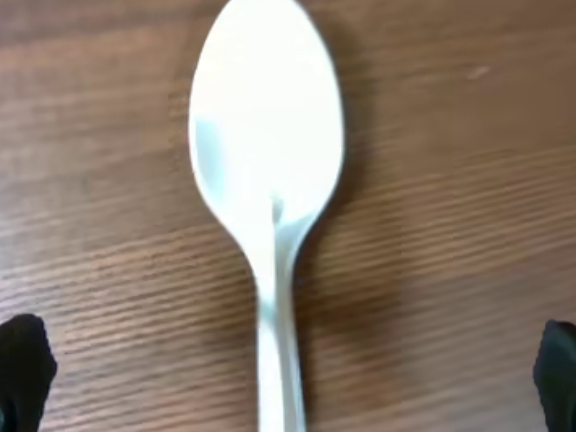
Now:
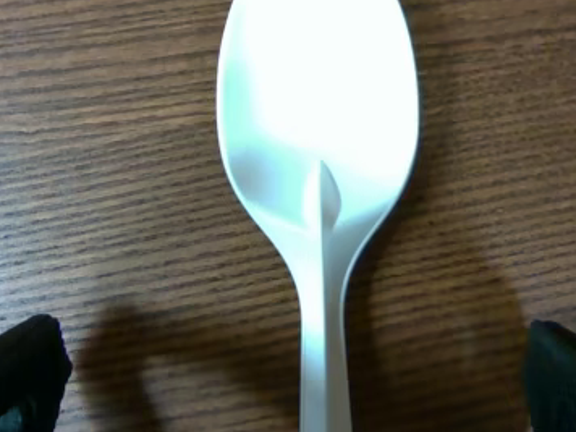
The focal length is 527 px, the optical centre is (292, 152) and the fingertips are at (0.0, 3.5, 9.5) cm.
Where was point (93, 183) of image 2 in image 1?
[94, 196]
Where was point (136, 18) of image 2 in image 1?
[124, 65]
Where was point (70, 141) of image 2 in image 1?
[75, 164]
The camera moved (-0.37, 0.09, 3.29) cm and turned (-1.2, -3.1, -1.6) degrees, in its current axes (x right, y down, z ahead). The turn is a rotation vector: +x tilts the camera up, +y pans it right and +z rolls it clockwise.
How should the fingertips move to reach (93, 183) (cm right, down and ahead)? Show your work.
Same point in image 1: (94, 196)
Lens distortion: small
Without the rotation = (94, 196) rotated by (1.2, 3.1, 1.6) degrees = (125, 179)
Disparity in x = 125 − 93 = 32 px
Pixels from centre = 125 − 292 = -167 px
Depth = (focal length × move right − pixels from centre × move ahead) / disparity = (527 × (-0.37) − (-167) × 3.29) / 32 = (-194.99 − (-549.43)) / 32 = 354.44 / 32 = 11.1 cm
Right of the camera = (x − centre x) × depth / focal length = (93 − 292) × 11.1 / 527 = -4.2 cm
Down from the camera = (y − centre y) × depth / focal length = (183 − 152) × 11.1 / 527 = 0.7 cm
Offset = (right, down, depth) − fingertips = (-4.2, 0.7, 11.1) − (0.0, 3.5, 9.5) = (-4.2, -2.8, 1.6) cm
Between the fingers? no
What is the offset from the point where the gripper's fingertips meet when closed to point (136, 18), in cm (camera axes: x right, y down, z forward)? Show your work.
Same point in image 1: (124, 65)
Lens distortion: small
Without the rotation = (124, 65) rotated by (1.2, 3.1, 1.6) degrees = (157, 51)
Disparity in y = 51 − 18 = 33 px
Pixels from centre = 51 − 152 = -101 px
Depth = (focal length × move down − pixels from centre × move ahead) / disparity = (527 × 0.09 − (-101) × 3.29) / 33 = (47.43 − (-332.29)) / 33 = 379.72 / 33 = 11.5 cm
Right of the camera = (x − centre x) × depth / focal length = (136 − 292) × 11.5 / 527 = -3.4 cm
Down from the camera = (y − centre y) × depth / focal length = (18 − 152) × 11.5 / 527 = -2.9 cm
Offset = (right, down, depth) − fingertips = (-3.4, -2.9, 11.5) − (0.0, 3.5, 9.5) = (-3.4, -6.4, 2.0) cm
Between the fingers? no
